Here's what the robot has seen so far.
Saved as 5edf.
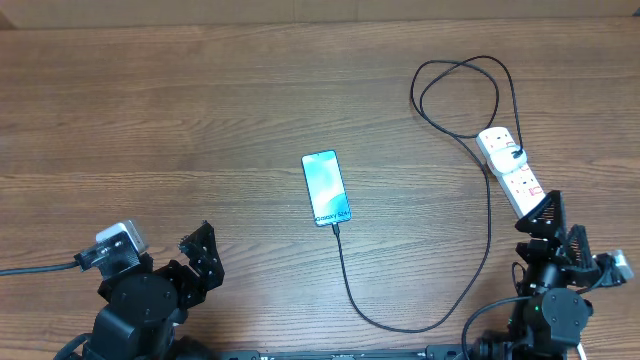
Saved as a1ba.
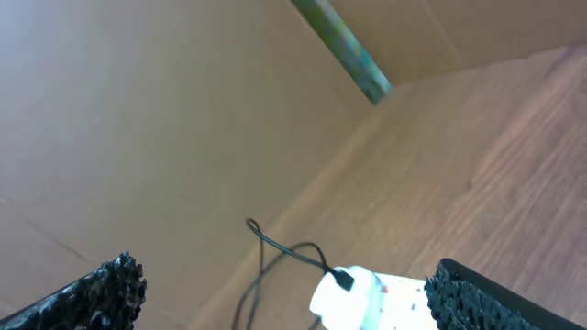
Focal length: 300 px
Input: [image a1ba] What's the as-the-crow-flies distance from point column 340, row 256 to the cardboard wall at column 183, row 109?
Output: 0.417 m.
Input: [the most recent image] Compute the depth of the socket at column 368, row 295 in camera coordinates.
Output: 0.289 m.
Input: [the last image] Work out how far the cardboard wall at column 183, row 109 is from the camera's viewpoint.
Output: 0.606 m.
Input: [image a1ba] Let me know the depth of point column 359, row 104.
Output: 0.733 m.
